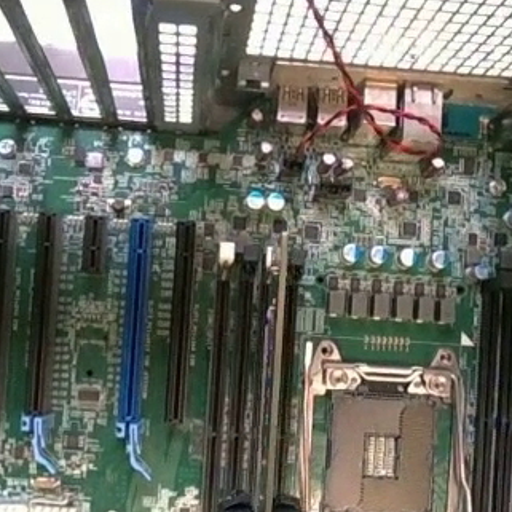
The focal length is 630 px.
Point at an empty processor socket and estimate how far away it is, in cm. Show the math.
Pixel: (382, 450)
Endpoints: (328, 453), (433, 462)
Apparent span = sqrt((433 - 328)^2 + (462 - 453)^2) = 105 px
True span: about 4.9 cm
Distance from the camera = focal length * true span / apparent span = 630 * 4.9 / 105 = 29.4 cm
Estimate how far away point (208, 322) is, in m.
0.287
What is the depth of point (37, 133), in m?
0.286
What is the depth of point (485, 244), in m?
0.294
